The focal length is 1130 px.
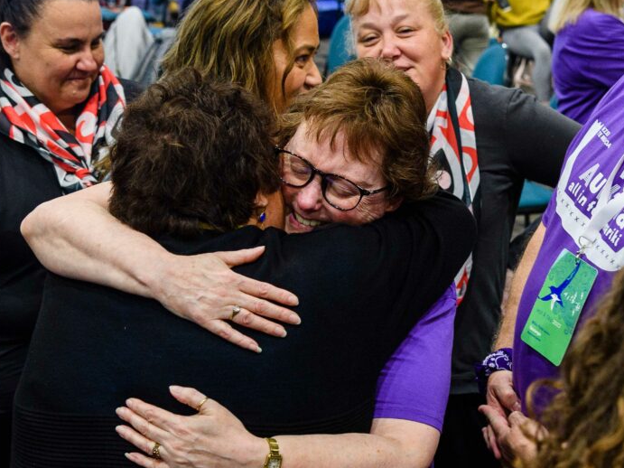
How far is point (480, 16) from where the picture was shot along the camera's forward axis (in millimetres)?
7042

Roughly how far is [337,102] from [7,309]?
3.06 ft

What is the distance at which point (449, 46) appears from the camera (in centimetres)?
234

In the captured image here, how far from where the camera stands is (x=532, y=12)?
7.73 metres

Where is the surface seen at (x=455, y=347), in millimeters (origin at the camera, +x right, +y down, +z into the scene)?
(281, 222, 2203)

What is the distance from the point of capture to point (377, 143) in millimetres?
1562

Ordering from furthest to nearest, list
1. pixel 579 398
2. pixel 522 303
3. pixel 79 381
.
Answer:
pixel 522 303 > pixel 79 381 > pixel 579 398

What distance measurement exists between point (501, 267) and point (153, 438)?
109 cm

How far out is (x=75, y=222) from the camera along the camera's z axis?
1534 millimetres

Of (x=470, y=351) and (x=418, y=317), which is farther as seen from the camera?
(x=470, y=351)

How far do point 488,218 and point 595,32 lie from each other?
1.83m

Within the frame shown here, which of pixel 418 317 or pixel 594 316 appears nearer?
pixel 594 316

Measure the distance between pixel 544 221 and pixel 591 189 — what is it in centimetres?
24

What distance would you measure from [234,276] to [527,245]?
978mm

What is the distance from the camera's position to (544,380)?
3.55 ft

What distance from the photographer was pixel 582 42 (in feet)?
12.5

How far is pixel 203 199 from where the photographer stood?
1.44 metres

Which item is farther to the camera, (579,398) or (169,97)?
(169,97)

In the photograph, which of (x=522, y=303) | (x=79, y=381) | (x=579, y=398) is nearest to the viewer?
(x=579, y=398)

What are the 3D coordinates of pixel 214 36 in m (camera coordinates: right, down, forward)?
(-0.17, -0.35, 2.04)

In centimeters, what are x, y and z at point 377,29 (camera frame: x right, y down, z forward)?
(13, -42, 230)

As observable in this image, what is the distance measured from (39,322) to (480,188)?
1027 millimetres

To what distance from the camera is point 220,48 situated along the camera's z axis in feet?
6.66
